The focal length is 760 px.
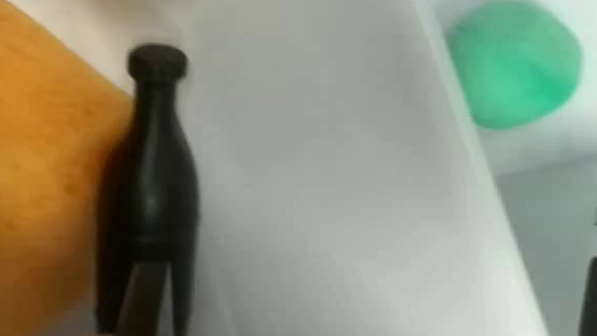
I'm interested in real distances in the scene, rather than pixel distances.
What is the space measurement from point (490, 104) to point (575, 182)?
61 millimetres

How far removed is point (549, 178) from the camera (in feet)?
1.37

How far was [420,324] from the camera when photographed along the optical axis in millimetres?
228

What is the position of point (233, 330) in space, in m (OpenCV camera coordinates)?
(-0.023, 0.058, 0.266)

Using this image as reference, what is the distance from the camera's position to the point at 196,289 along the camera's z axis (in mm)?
268

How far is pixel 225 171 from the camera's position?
9.57 inches

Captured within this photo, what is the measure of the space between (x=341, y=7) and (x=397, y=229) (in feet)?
0.21

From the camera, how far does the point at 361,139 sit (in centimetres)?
21.7

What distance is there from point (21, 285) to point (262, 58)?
0.10 meters

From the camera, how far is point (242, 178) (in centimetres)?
24.1

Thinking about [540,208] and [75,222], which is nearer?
[75,222]

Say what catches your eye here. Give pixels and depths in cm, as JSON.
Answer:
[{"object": "black bottle", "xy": [150, 187], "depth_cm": 22.6}]

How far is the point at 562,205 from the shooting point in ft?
1.26

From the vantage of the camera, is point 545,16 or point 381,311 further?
point 545,16

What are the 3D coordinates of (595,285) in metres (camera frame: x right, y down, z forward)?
(0.060, 0.024, 0.159)

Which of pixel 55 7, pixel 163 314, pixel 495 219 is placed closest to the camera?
pixel 163 314

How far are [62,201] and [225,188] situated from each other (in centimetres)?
5.2

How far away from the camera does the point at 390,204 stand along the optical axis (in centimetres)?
21.9
